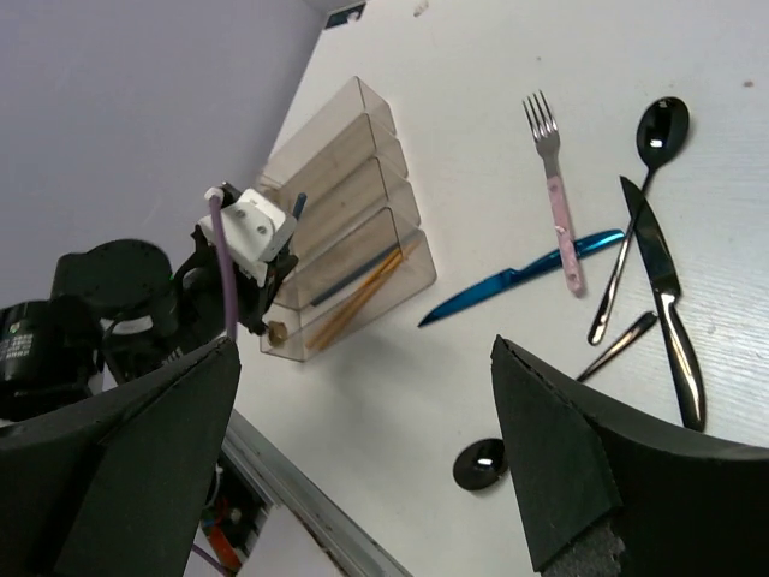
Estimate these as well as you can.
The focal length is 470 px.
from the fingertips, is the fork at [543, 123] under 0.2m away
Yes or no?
No
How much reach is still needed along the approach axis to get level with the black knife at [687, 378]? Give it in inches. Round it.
Approximately 3in.
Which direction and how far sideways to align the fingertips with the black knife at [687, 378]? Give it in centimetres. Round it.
22cm right to line up with the black knife at [687, 378].
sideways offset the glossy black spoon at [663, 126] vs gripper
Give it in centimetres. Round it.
23cm right, roughly.
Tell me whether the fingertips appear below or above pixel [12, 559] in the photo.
The fingertips appear above pixel [12, 559] in the photo.
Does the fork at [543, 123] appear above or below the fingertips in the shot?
The fork at [543, 123] appears above the fingertips in the shot.
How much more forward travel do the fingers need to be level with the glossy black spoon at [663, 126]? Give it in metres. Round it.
Roughly 0.26m ahead of the tips.
